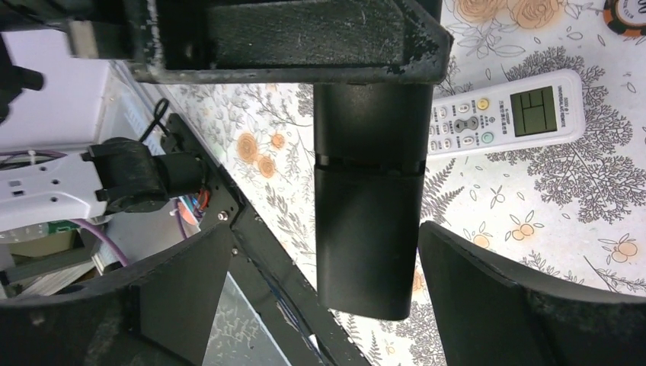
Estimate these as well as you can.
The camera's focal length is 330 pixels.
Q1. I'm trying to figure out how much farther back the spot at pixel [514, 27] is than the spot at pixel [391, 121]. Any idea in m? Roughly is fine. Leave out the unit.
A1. 0.14

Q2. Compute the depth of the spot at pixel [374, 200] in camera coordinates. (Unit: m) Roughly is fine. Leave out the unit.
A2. 0.12

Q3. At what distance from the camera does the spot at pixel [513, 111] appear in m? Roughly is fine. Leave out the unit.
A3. 0.24

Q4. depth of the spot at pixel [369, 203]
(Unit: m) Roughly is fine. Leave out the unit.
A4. 0.12

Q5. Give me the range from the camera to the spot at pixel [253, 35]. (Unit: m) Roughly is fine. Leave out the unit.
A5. 0.10

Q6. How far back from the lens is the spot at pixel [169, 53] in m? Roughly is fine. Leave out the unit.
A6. 0.09

